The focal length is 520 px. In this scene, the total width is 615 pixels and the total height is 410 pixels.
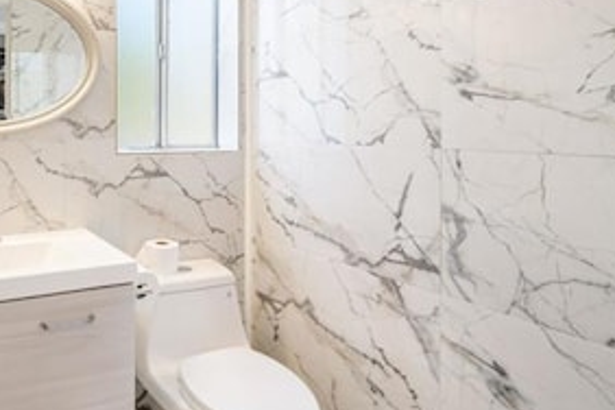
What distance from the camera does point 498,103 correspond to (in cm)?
151

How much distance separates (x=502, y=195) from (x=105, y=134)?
130 centimetres

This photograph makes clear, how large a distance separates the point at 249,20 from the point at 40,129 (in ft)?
3.42

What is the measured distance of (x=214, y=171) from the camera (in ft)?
7.26

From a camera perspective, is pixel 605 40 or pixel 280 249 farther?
pixel 280 249

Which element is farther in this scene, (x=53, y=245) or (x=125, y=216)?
(x=125, y=216)

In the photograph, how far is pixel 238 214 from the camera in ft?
7.59

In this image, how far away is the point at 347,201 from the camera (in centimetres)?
192

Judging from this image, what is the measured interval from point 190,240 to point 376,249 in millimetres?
755

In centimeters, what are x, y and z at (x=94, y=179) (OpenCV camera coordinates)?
(-82, -9, 186)

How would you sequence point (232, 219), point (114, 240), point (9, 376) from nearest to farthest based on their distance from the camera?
point (9, 376) → point (114, 240) → point (232, 219)

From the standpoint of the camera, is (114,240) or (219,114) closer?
(114,240)

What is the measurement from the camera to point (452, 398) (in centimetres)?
172

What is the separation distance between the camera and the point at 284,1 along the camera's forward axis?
205 cm

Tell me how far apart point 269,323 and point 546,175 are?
1.25 meters

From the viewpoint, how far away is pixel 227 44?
89.1 inches

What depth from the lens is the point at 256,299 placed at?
236cm

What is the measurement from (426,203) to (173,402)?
0.98 m

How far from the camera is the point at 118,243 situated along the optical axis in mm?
1958

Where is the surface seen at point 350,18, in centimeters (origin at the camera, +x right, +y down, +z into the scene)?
(13, -65, 181)

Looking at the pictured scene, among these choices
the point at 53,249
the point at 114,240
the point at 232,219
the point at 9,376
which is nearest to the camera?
the point at 9,376

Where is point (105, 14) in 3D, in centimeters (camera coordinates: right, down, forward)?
(-77, -73, 179)

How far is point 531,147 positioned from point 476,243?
0.29 meters
